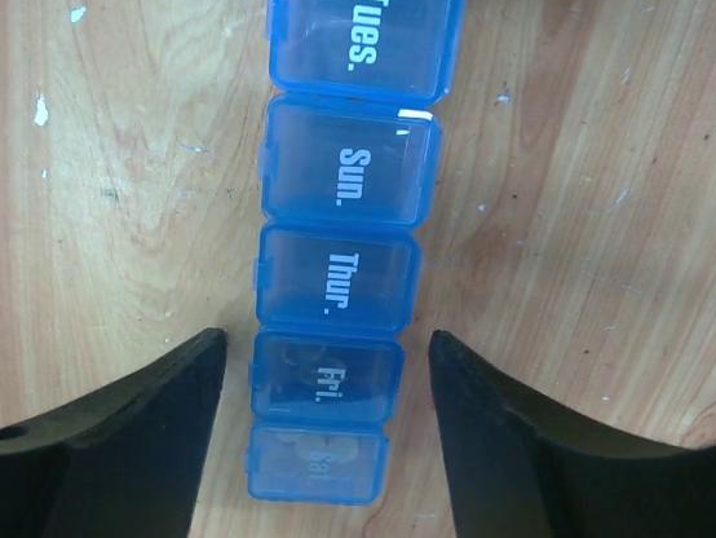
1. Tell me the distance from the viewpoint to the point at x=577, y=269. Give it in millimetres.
It's roughly 151 millimetres from the lens.
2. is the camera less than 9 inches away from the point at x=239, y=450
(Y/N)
Y
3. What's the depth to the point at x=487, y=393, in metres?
0.096 metres from the camera.
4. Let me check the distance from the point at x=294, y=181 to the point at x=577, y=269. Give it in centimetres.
About 9.1 centimetres, straight-line.
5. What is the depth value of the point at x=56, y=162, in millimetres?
Depth: 131 millimetres.
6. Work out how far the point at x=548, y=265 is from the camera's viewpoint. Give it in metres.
Approximately 0.150 metres.
